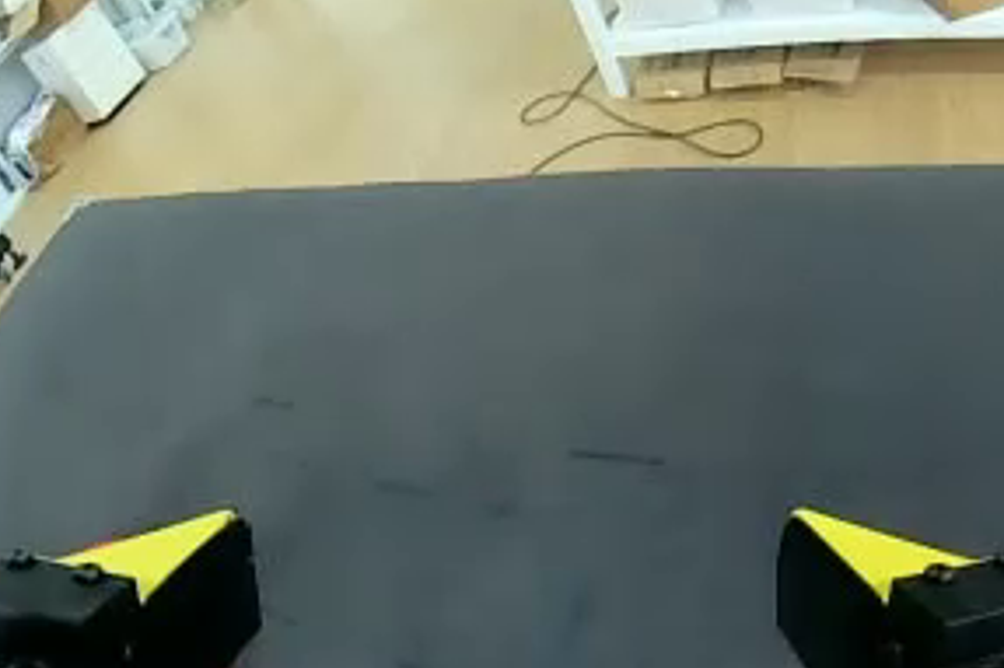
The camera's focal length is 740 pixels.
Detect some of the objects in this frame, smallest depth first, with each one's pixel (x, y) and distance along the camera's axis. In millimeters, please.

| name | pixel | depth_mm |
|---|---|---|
| cardboard box | [834, 64] | 1454 |
| cardboard box | [750, 68] | 1546 |
| cardboard box | [662, 78] | 1691 |
| cardboard box | [61, 134] | 3350 |

